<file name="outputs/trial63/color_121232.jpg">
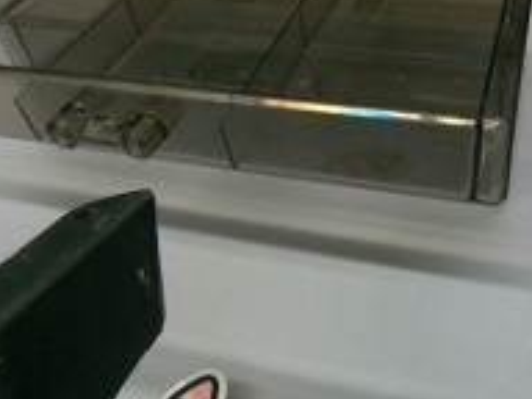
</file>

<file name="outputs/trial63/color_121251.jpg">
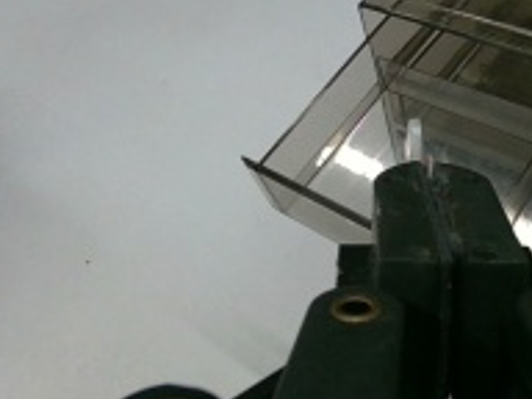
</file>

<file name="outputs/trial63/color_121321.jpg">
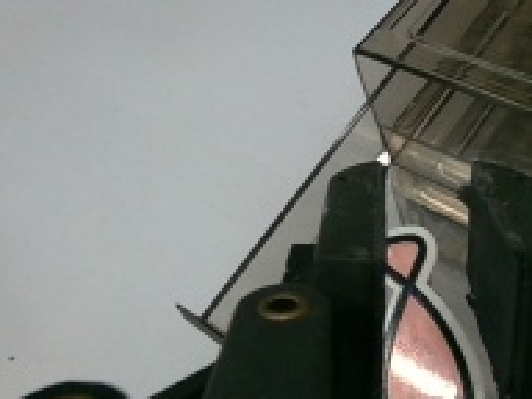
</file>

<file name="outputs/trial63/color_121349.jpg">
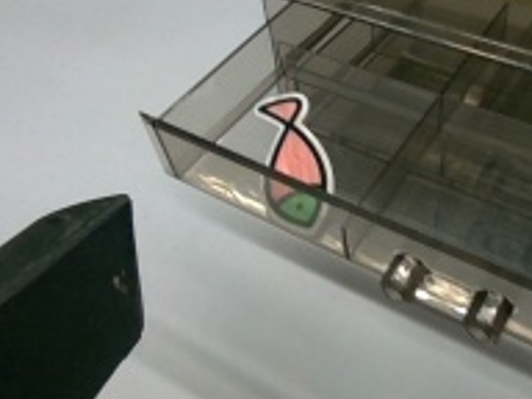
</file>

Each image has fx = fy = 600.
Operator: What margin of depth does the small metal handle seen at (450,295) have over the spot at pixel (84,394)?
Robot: 75 millimeters
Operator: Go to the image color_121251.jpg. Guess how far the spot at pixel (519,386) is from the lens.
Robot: 68 millimeters
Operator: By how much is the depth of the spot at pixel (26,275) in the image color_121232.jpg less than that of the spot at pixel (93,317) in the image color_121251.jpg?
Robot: 230 millimeters
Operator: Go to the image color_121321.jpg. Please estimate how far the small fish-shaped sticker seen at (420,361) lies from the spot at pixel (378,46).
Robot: 75 millimeters
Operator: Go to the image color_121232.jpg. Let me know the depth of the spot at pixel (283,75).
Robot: 214 millimeters
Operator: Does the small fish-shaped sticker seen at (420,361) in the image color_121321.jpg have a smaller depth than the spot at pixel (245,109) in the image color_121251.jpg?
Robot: Yep
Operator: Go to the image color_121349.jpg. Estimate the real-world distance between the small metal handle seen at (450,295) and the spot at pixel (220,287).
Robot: 134 millimeters
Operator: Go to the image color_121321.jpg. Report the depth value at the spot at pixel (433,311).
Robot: 129 millimeters
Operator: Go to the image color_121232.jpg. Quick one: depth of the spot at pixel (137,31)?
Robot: 252 millimeters
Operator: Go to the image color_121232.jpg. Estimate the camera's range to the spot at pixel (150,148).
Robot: 182 millimeters
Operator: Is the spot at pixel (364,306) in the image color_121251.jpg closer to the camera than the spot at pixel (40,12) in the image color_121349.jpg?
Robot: Yep
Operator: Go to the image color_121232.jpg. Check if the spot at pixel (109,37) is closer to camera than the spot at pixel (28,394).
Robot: Nope
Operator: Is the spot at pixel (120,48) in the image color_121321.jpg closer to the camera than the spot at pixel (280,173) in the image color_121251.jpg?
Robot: Nope
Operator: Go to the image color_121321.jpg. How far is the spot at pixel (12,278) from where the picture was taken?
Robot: 286 millimeters
